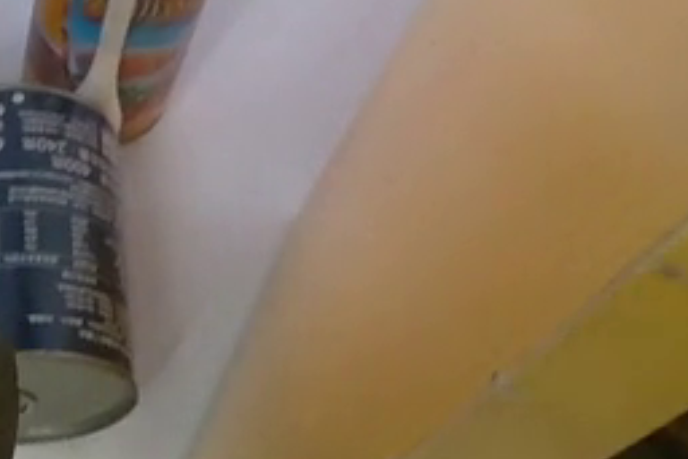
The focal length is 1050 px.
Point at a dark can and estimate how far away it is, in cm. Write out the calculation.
Location: (17, 218)
Opposite edges: (3, 87), (30, 437)
Apparent span = sqrt((30 - 3)^2 + (437 - 87)^2) = 351 px
Real span: about 12.3 cm
Depth = focal length * real span / apparent span = 1050 * 12.3 / 351 = 36.8 cm
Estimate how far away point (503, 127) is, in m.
0.14
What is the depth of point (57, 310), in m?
0.33
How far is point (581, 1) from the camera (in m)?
0.13
